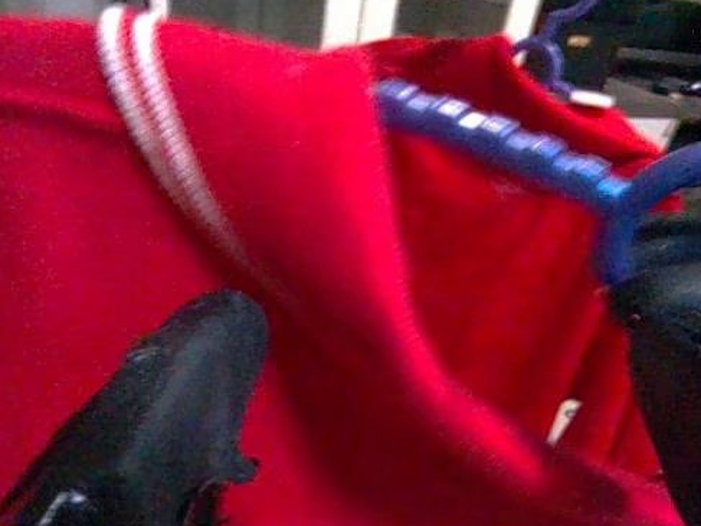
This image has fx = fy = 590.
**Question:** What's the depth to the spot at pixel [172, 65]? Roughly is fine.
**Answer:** 11 centimeters

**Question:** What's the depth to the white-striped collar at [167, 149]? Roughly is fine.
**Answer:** 11 centimeters

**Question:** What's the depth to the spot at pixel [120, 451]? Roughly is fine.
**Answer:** 6 centimeters

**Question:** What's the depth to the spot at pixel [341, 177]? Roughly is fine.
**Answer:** 10 centimeters

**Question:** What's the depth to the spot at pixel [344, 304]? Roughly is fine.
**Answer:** 10 centimeters

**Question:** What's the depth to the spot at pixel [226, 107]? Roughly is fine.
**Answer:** 11 centimeters

